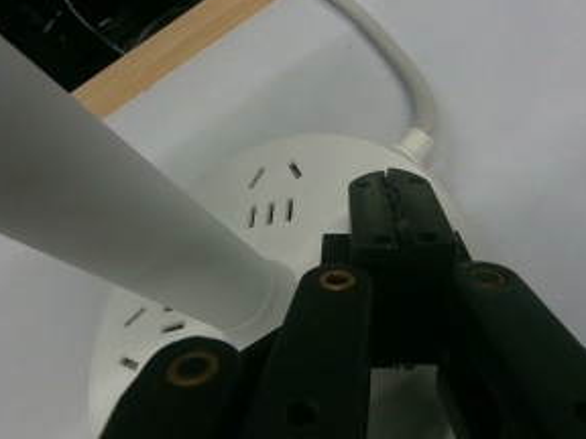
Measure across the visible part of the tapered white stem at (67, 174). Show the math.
Real size ≈ 2.1 cm
Edge pixels: (15, 238), (107, 127)
Size in the image = √((107 - 15)² + (238 - 127)²) = 144 px
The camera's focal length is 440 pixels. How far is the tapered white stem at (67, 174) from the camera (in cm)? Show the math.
Depth = focal length × real size / size in the image = 440 × 2.1 / 144 = 6.4 cm
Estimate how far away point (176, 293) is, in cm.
9.0
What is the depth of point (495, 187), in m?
0.145
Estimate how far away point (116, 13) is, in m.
1.536
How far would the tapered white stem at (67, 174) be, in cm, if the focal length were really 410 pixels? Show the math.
Depth = focal length × real size / size in the image = 410 × 2.1 / 144 = 6.0 cm
